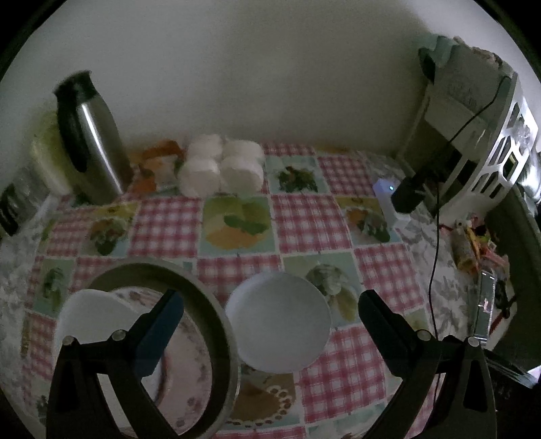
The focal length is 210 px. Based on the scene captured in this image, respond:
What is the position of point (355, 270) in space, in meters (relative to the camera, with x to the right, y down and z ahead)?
(0.135, 0.061, 0.304)

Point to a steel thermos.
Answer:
[90, 134]

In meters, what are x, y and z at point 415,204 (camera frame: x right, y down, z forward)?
(0.278, -0.053, 0.324)

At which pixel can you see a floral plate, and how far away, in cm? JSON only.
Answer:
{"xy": [192, 341], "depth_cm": 18.8}

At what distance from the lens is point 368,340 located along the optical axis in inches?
9.52

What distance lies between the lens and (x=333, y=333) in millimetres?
247

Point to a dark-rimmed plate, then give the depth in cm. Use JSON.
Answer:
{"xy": [216, 324], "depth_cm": 19.2}

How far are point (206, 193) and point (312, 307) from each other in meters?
0.25

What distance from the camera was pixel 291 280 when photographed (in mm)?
236

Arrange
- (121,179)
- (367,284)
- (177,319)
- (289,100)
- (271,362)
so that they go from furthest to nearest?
(289,100) → (121,179) → (367,284) → (271,362) → (177,319)

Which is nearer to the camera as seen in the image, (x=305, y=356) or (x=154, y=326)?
(x=154, y=326)

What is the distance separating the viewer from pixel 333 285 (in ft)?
0.95

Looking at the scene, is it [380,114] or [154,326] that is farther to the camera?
[380,114]

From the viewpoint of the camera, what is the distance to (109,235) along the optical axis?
290mm

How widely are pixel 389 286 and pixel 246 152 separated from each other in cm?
32.9

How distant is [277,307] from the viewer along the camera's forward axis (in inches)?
9.30

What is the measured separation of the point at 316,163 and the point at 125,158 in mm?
425

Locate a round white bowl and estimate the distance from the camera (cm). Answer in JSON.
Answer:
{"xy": [278, 322], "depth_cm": 22.7}

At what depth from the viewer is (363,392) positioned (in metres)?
0.20

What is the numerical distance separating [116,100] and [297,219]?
51.2 centimetres

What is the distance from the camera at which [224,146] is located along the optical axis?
0.35 metres
